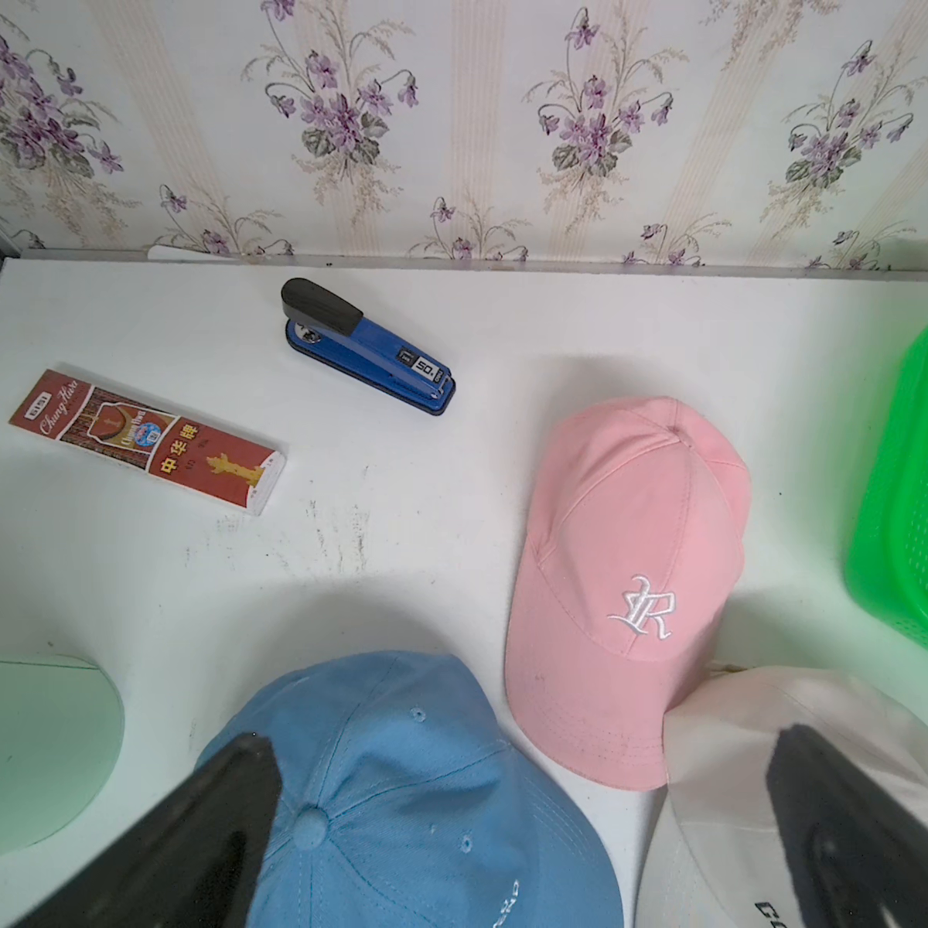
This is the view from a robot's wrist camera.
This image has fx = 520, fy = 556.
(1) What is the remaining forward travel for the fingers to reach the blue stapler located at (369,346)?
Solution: 35.5 cm from the fingertips.
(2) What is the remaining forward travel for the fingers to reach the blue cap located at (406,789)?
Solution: 10.6 cm from the fingertips.
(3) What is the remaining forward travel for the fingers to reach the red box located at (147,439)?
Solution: 30.3 cm from the fingertips.
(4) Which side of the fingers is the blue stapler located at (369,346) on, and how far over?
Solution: Roughly 12.9 cm left.
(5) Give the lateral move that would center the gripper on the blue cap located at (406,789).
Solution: Roughly 6.3 cm left for the blue cap located at (406,789).
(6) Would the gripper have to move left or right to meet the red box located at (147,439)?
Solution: Left for the red box located at (147,439).
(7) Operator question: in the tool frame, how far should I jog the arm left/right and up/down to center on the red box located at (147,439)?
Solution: The in-plane displacement from the gripper axis to the red box located at (147,439) amounts to 29.3 cm left and 8.2 cm down.
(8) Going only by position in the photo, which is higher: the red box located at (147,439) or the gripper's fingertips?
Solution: The red box located at (147,439) is higher in the photo.
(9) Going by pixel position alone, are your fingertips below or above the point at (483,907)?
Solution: In the picture, the fingertips are above the point at (483,907).
